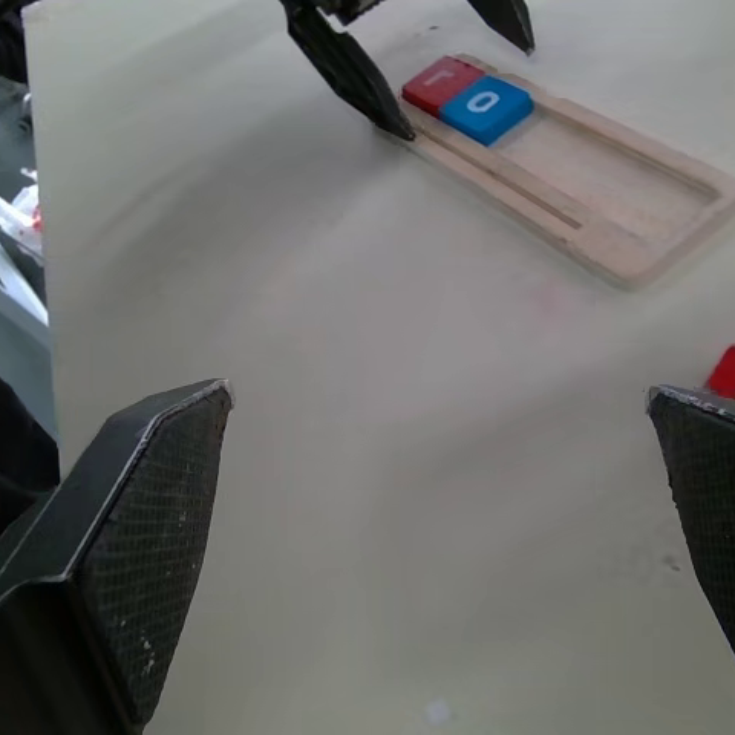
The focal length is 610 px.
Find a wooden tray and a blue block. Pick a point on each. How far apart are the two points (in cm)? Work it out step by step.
Wooden tray: at (619, 199), depth ~ 22.3 cm
Blue block: at (493, 106), depth ~ 26.5 cm
Difference across the image ~ 6.6 cm
Depth difference = 26.5 - 22.3 = 4.2 cm
Straight-line distance = sqrt(difference across the image**2 + depth difference**2) = sqrt(6.6**2 + 4.2**2) = 7.8 cm
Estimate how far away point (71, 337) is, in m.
0.29
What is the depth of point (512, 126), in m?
0.27
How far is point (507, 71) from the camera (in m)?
0.28
